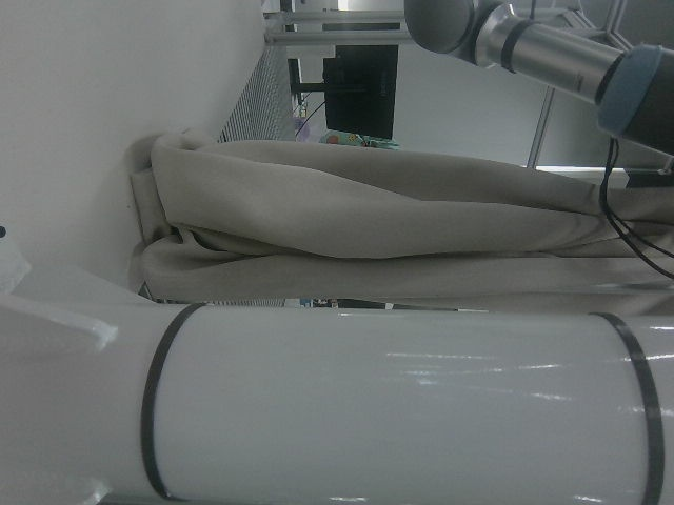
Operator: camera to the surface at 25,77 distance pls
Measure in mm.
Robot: Its depth is about 435 millimetres.
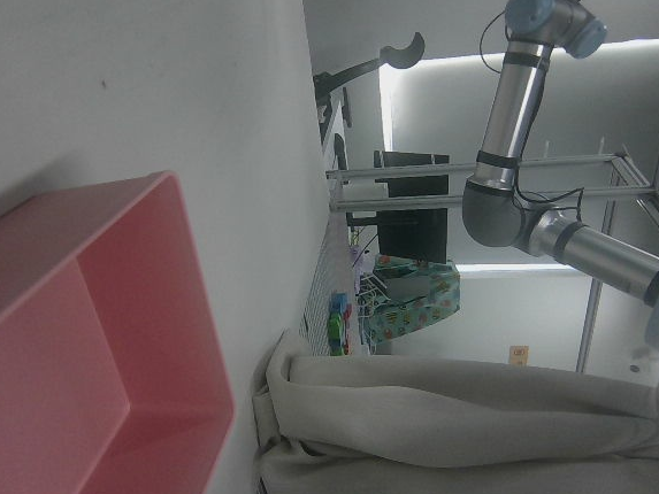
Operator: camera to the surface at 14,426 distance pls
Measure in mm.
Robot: Its depth is about 353 millimetres.
